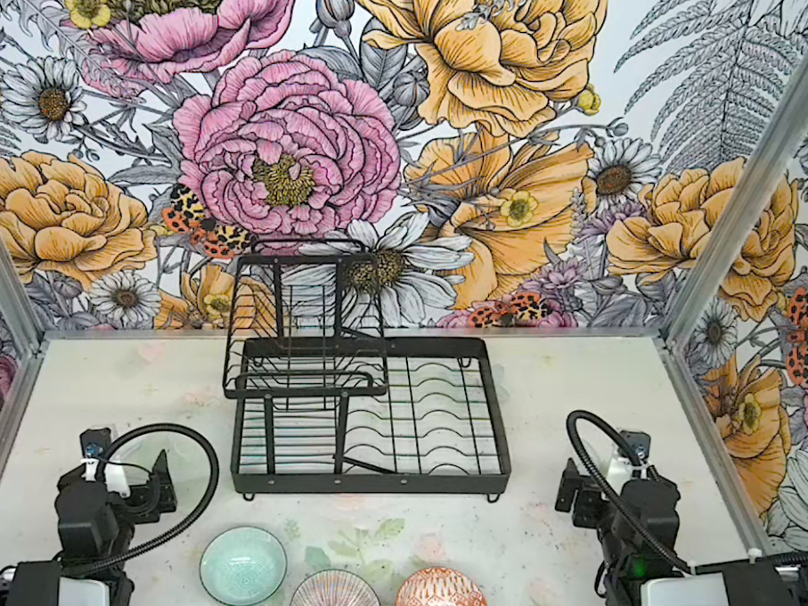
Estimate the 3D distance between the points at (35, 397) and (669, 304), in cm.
114.1
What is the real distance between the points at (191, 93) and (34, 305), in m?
0.52
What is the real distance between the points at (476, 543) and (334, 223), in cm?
54.8
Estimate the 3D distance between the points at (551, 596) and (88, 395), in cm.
79.3
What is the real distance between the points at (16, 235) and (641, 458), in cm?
99.9
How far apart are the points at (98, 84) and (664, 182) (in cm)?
85.0
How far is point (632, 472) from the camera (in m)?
0.81
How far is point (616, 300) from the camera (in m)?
1.24
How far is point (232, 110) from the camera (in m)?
0.96
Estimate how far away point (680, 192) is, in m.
1.07
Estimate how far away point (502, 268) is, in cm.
117.8
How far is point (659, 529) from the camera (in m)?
0.70
